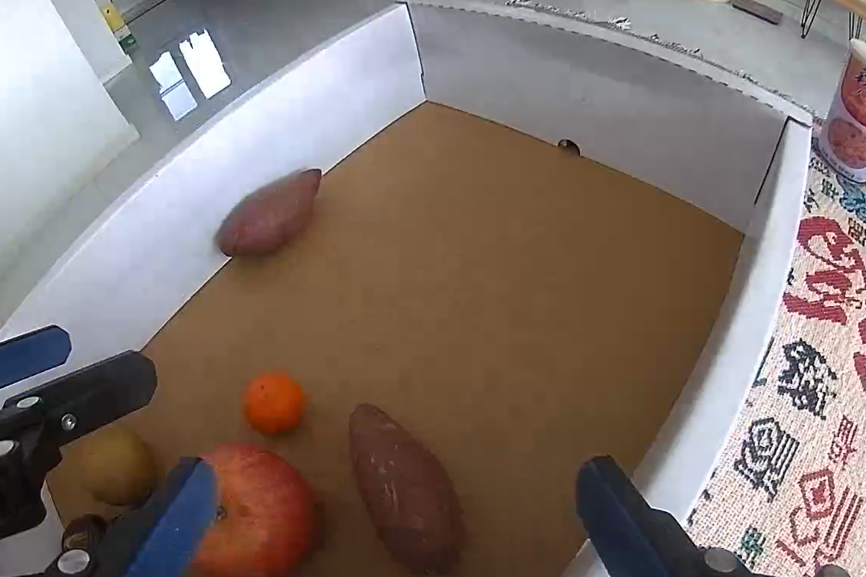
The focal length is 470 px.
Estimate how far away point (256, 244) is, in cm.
29.9
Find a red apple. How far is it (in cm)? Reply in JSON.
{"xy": [265, 531], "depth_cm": 17.0}
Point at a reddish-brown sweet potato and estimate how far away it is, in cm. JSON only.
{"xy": [273, 213], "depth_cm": 29.6}
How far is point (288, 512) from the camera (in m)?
0.179
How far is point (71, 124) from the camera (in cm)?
135.0
